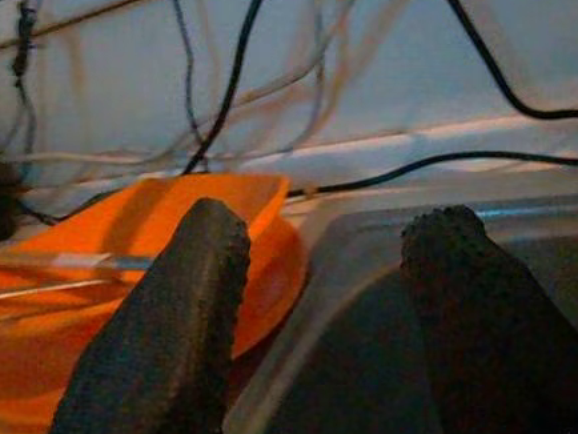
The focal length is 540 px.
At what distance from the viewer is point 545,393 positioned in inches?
2.53

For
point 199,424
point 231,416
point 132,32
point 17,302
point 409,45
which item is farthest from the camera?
point 132,32

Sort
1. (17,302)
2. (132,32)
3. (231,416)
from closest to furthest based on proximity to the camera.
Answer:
(231,416) < (17,302) < (132,32)

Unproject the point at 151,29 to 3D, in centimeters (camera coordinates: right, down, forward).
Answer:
(-11.1, -15.0, 42.0)

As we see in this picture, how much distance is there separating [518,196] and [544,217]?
29mm

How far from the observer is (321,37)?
0.363 m

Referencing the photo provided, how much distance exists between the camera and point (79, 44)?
457 mm

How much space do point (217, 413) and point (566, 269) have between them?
0.272 m

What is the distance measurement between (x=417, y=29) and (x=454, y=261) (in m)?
0.297

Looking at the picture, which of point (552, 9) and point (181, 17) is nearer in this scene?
point (552, 9)

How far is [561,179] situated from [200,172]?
0.901ft

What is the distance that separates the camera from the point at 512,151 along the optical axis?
0.357m

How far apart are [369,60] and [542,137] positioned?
12.5 cm

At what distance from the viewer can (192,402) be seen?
0.207 ft

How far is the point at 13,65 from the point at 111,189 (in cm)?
14.2

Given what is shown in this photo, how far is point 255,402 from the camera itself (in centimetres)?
24.2

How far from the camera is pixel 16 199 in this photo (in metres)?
0.584

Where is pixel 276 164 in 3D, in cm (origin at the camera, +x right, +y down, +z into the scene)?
(-1.1, -4.5, 44.7)

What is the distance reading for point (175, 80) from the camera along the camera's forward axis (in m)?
0.432

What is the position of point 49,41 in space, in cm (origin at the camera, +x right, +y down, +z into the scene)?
(-21.5, -15.8, 47.2)

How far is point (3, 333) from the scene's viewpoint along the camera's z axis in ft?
0.836

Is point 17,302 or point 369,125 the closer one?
point 17,302

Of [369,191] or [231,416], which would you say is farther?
[369,191]
